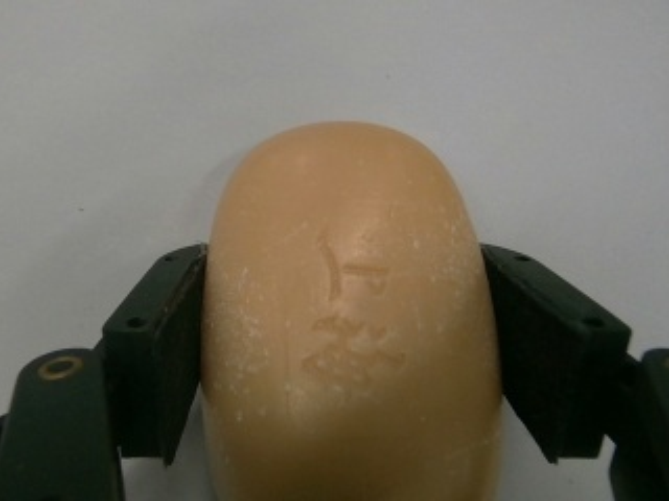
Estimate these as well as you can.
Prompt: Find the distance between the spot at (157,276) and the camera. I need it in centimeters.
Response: 7.9 centimeters

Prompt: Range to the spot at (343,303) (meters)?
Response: 0.073 meters

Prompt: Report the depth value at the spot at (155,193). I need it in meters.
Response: 0.115 meters

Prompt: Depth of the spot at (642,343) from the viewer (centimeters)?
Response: 11.3 centimeters

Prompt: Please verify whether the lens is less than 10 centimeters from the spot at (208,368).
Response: Yes

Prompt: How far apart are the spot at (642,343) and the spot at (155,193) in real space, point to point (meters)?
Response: 0.124 meters

